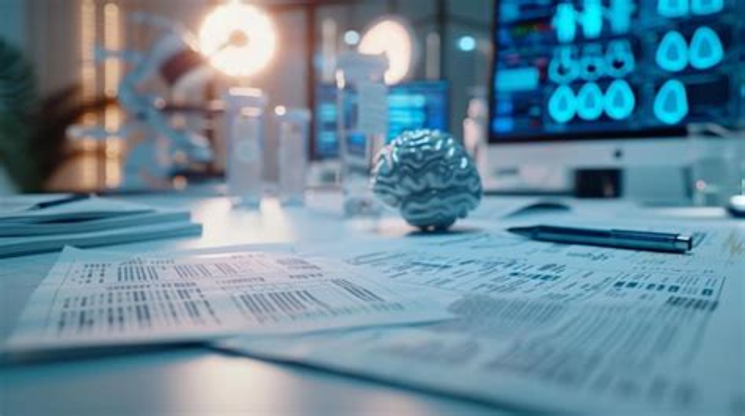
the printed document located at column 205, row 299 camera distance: 43.6 cm
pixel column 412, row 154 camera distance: 66.5 cm
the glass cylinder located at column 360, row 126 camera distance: 80.0 cm
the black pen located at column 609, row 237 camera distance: 59.1 cm
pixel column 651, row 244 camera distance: 57.1 cm
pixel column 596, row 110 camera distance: 94.1 cm
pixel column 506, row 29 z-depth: 102.2 cm
